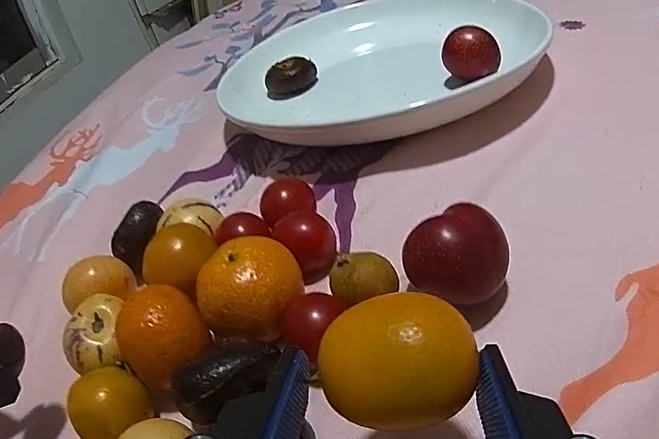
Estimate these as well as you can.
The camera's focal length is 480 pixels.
1. For this image, determine the depth of the orange fruit.
Options: 4 inches | 7 inches
4 inches
2. How about the orange fruit, does it exceed 0.92 inches across?
Options: Yes | No
Yes
